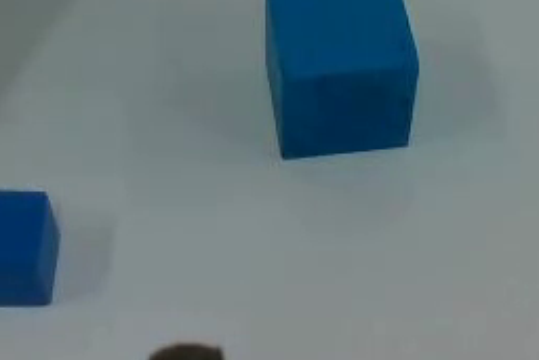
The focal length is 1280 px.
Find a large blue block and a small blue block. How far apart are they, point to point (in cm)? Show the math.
Large blue block: at (342, 62), depth ≈ 44.9 cm
Small blue block: at (5, 247), depth ≈ 42.4 cm
Gap across the image ≈ 12.8 cm
Depth gap = 44.9 - 42.4 = 2.5 cm
Total distance = sqrt(gap across the image^2 + depth gap^2) = sqrt(12.8^2 + 2.5^2) = 13.0 cm
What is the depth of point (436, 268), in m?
0.453
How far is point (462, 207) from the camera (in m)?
0.470
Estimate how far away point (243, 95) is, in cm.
50.5
